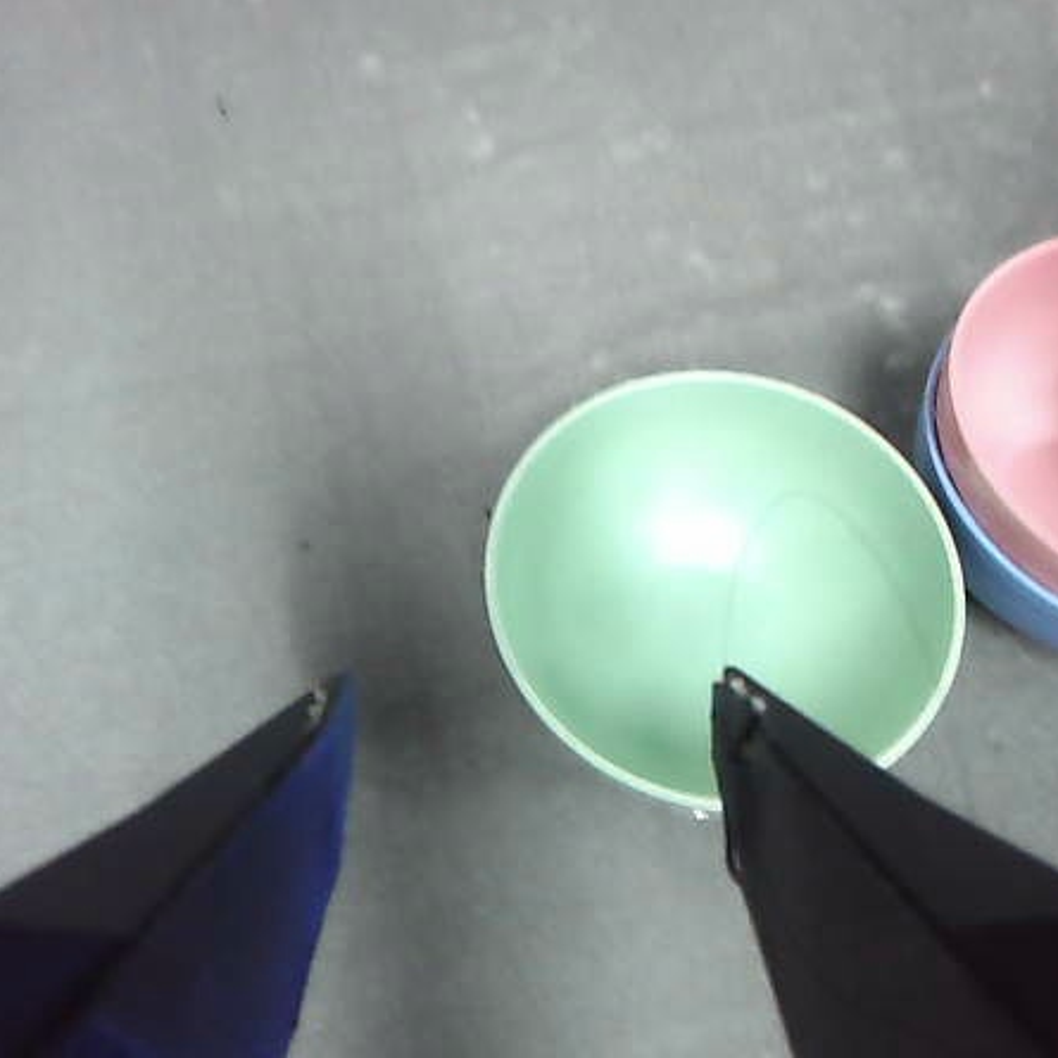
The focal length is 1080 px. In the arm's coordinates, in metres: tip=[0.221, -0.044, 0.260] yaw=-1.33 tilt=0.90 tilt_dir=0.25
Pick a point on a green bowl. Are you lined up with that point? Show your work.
Green bowl: at (721, 581)
Going straight down, the gripper lands at: (547, 978)
Gap right in the picture ≈ 0.068 m
Gap up in the picture ≈ 0.136 m
Picture right, in the arm's axes = (cos(yaw), sin(yaw)) = (cos(-1.33), sin(-1.33)) = (0.238, -0.971)
Picture up, in the arm's axes = (-sin(yaw), cos(yaw)) = (0.971, 0.238)
Move = gap right * picture right + gap up * picture up = 0.068 * (0.238, -0.971) + 0.136 * (0.971, 0.238) = (0.148, -0.034) m
New position = tip + move = (0.221, -0.044) + (0.148, -0.034) = (0.369, -0.078) m
Distance to move = sqrt(0.148^2 + (-0.034)^2) = 0.152 m
Lined up (within 0.02 m)? 0.152 >= 0.02, so no
